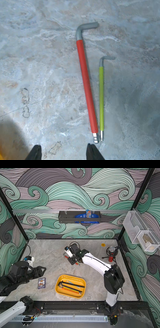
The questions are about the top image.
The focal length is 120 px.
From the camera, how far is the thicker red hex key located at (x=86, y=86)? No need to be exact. approximately 24 centimeters
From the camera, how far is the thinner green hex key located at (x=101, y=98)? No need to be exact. approximately 25 centimeters
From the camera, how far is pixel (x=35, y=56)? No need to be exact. approximately 24 centimeters
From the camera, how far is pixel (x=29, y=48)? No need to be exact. approximately 24 centimeters
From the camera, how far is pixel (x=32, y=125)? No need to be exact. approximately 22 centimeters
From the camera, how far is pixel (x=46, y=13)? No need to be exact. approximately 25 centimeters
